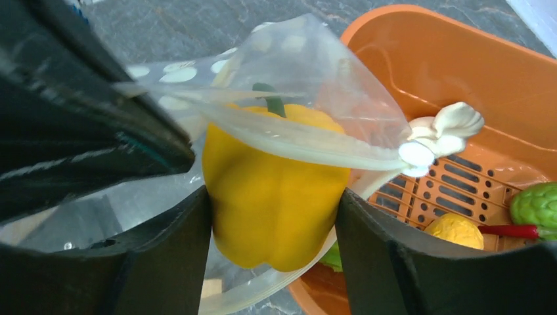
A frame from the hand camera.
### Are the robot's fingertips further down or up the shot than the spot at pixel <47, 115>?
Down

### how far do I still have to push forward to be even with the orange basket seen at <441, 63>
About 18.1 cm

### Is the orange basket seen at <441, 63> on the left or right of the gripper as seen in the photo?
Right

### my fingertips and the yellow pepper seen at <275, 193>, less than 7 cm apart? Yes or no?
Yes

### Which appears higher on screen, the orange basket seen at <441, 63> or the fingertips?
The orange basket seen at <441, 63>

